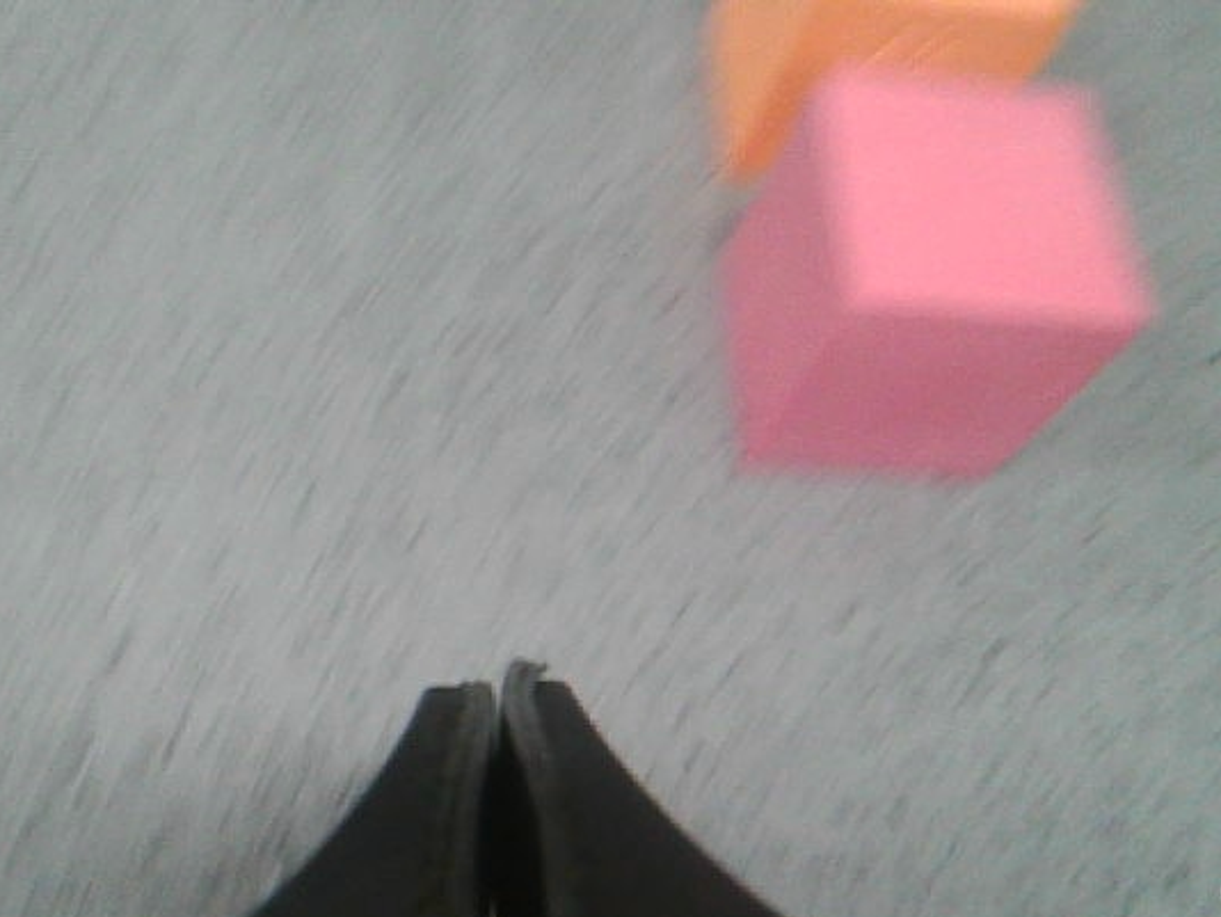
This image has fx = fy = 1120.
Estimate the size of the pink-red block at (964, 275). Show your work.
True size: about 9.4 cm
Endpoints: (723, 259), (1145, 288)
Size in pixels = sqrt((1145 - 723)^2 + (288 - 259)^2) = 423 px
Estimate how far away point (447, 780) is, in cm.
9.6
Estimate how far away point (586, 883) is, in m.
0.078
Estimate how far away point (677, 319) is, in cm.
27.4
